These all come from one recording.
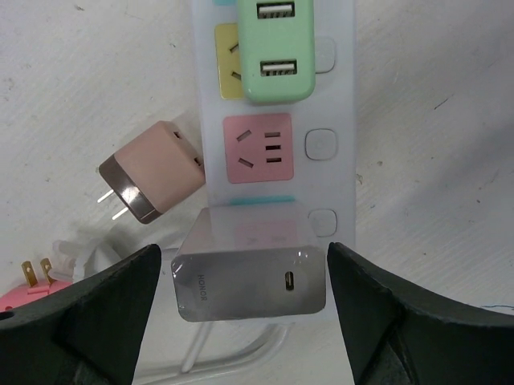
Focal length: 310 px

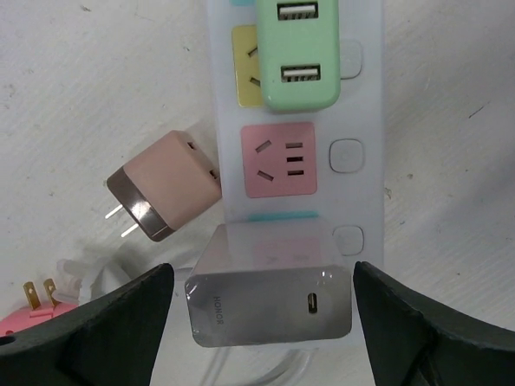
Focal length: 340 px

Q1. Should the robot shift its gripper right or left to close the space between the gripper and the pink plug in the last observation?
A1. left

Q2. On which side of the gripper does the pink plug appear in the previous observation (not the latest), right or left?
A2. left

